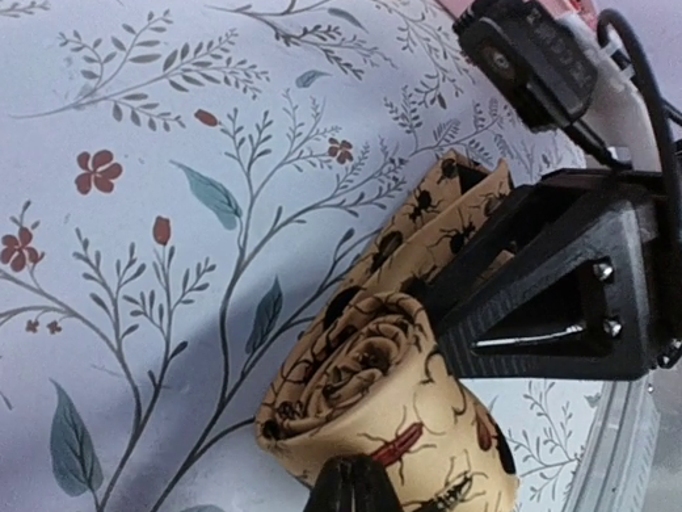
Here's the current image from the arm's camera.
From the lens, the point at [101, 311] is about 118 mm away.
Of the point at [455, 394] and the point at [327, 322], the one farther from the camera is the point at [327, 322].
The point at [636, 43] is at a depth of 85 mm.
